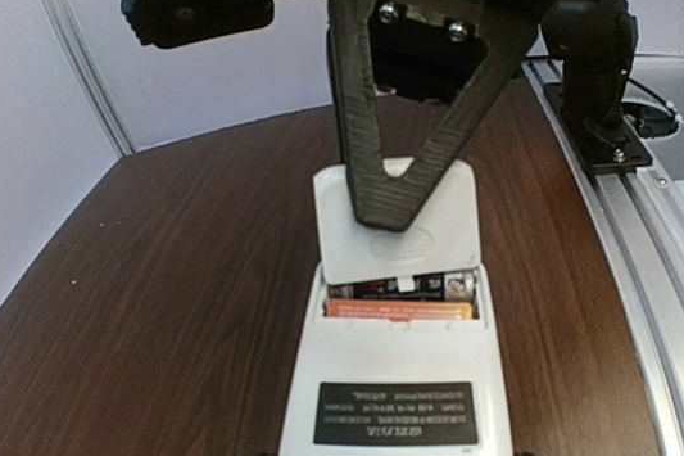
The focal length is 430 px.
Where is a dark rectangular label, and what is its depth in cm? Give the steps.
Location: (358, 414)
Edge pixels: (317, 414), (474, 414)
Size in pixels = 474 - 317 = 157 px
Real size ≈ 3.6 cm
Depth = focal length × real size / size in pixels = 430 × 3.6 / 157 = 9.9 cm
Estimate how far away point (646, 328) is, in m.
0.23
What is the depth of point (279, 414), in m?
0.25
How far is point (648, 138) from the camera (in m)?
0.37
